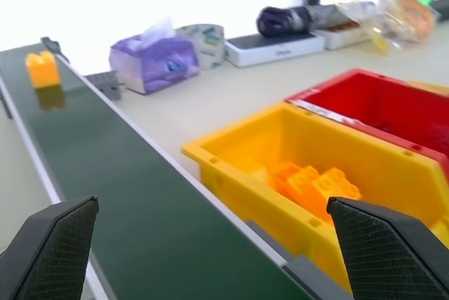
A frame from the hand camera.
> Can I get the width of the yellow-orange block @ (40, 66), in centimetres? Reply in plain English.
A grasp on the yellow-orange block @ (40, 66) requires a jaw opening of about 3.5 centimetres.
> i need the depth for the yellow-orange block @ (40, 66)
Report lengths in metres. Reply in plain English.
Measured from the camera, the yellow-orange block @ (40, 66) is 0.419 metres away.
